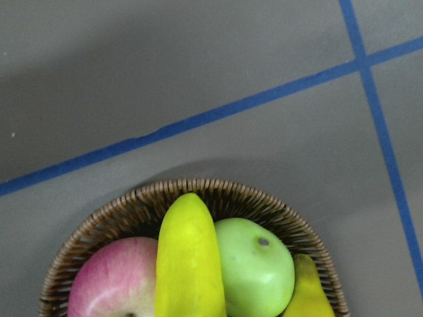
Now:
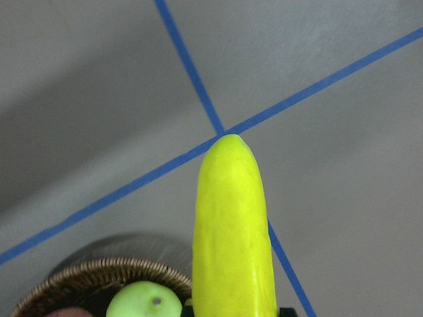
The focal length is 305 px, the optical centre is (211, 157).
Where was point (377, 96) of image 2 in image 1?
out of view
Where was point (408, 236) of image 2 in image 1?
out of view
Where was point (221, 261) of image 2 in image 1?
out of view
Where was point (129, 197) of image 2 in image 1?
[235, 117]
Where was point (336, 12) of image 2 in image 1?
out of view
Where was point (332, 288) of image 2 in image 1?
out of view
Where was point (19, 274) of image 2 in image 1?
[92, 187]
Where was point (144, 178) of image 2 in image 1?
[258, 97]
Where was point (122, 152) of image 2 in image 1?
[239, 60]
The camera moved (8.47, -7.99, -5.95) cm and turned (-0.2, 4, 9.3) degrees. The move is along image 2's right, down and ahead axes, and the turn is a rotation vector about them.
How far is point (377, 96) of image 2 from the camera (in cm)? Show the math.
Match in image 1: out of view, so can't triangulate
Depth ≈ 35.6 cm
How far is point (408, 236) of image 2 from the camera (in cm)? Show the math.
Match in image 1: out of view, so can't triangulate
Depth ≈ 38.9 cm
